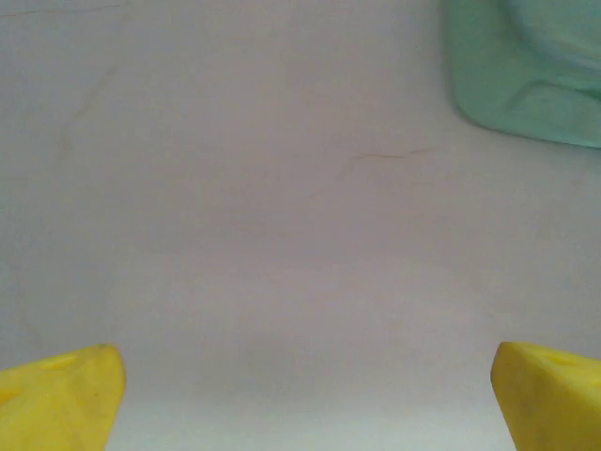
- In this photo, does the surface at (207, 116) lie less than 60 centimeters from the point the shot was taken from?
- yes
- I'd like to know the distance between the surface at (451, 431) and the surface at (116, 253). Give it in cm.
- about 24.9 centimeters
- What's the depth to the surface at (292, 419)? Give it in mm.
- about 228 millimeters
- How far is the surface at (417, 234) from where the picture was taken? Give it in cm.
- about 27.5 centimeters
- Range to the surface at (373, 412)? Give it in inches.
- about 9.2 inches
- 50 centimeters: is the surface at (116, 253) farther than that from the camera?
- no
